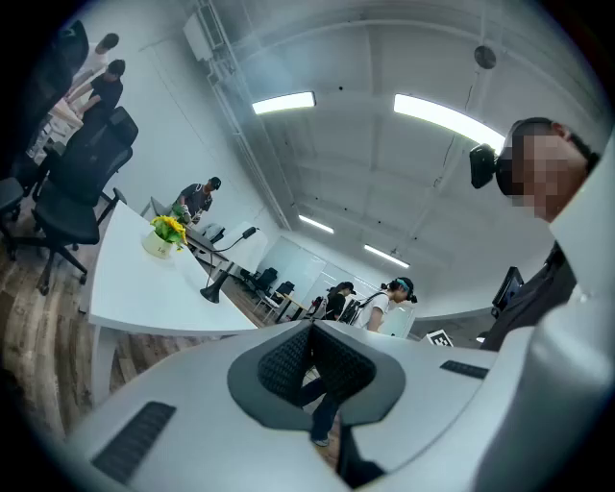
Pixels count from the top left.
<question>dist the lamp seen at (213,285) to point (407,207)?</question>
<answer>Straight-line distance, the lamp seen at (213,285) to point (407,207): 3.75 metres.</answer>
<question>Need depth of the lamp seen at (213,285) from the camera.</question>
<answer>The lamp seen at (213,285) sits 0.56 metres from the camera.</answer>
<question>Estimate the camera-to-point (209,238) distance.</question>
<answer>Point (209,238) lies at roughly 3.24 metres from the camera.</answer>
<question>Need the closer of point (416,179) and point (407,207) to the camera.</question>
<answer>The nearer to the camera, of point (416,179) and point (407,207), is point (416,179).</answer>
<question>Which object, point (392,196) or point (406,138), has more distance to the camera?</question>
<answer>Measured from the camera, the farther of point (392,196) and point (406,138) is point (392,196).</answer>
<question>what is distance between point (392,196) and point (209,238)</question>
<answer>A string stretched from point (392,196) to point (209,238) would measure 4.52 metres.</answer>
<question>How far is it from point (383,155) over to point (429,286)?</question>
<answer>distance from point (383,155) to point (429,286) is roughly 4.19 metres</answer>
